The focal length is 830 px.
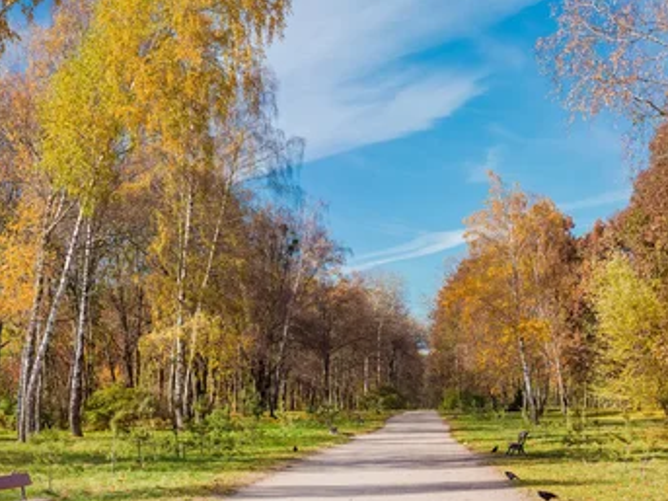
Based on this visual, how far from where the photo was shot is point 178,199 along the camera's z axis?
2881cm

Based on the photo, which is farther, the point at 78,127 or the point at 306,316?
the point at 306,316

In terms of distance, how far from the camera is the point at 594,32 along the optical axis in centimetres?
1441

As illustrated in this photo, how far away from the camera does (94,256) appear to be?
2793cm

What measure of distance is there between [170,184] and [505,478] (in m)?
15.3

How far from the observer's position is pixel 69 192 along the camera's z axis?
2103 centimetres

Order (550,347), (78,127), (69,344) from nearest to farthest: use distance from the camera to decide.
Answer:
(78,127) < (550,347) < (69,344)

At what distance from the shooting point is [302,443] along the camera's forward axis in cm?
2771

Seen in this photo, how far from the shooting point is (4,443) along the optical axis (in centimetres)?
2618

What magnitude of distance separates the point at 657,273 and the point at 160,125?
22.6 m

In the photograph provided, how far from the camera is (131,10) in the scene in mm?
20931

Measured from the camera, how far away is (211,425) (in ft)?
75.7

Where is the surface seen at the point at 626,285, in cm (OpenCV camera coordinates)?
(1090, 131, 3063)

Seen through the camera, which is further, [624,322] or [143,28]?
[624,322]

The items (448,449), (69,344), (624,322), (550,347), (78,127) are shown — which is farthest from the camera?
(69,344)

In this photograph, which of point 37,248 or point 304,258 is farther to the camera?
point 304,258

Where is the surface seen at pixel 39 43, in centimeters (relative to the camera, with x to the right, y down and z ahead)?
(-925, -652, 2649)

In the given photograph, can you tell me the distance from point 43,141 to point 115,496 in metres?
10.4

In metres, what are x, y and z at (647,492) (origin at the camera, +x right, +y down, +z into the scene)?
(5.06, 3.89, 13.31)

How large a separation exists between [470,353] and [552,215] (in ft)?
44.4

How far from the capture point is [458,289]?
41.1 m

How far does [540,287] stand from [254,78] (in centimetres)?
1601

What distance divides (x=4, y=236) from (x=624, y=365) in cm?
2322
